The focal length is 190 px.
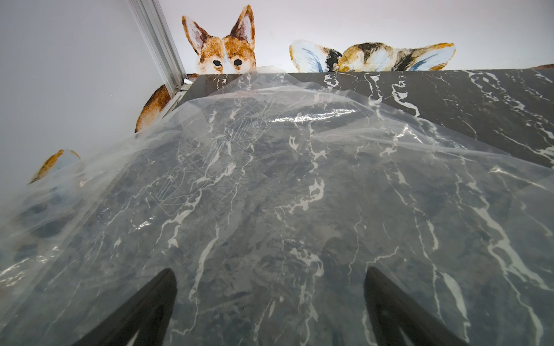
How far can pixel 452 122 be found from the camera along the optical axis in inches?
10.01

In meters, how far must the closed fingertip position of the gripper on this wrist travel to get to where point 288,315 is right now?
0.069

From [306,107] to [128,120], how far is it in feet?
1.029

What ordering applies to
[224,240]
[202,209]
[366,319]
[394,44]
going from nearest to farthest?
[366,319] < [224,240] < [202,209] < [394,44]

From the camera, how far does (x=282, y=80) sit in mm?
368

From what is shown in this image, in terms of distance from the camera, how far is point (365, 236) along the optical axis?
0.173 metres

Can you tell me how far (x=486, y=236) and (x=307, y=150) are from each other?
0.175 meters

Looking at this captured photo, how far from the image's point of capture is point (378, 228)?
0.176 meters

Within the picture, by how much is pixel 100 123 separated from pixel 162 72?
6.79 inches

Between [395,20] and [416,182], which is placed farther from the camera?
[395,20]

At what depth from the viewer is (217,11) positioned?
35.3cm

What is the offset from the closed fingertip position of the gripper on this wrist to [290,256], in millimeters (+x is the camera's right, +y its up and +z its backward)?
(17, -20, -72)

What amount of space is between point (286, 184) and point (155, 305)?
0.506 ft

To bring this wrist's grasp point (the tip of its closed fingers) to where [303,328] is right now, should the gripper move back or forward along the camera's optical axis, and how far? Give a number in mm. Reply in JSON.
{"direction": "forward", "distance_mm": 41}

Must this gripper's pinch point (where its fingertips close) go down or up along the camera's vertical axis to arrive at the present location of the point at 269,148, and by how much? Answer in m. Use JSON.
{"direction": "up", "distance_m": 0.075}

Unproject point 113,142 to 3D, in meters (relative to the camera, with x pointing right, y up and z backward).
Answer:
(-0.262, 0.041, -0.323)

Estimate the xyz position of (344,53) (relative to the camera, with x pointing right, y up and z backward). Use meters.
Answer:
(0.141, 0.207, -0.372)

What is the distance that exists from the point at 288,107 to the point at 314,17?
16.6 centimetres

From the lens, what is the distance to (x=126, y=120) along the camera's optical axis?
0.345m

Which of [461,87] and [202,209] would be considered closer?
[202,209]

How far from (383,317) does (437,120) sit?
27.4 centimetres

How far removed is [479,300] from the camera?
0.451 ft

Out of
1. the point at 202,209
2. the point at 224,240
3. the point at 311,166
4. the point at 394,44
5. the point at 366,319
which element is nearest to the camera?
the point at 366,319

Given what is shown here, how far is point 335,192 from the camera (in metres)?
0.204

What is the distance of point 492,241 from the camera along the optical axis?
16.0cm

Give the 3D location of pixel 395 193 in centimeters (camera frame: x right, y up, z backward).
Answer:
(12.6, -2.4, -19.6)

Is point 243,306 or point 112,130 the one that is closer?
point 243,306
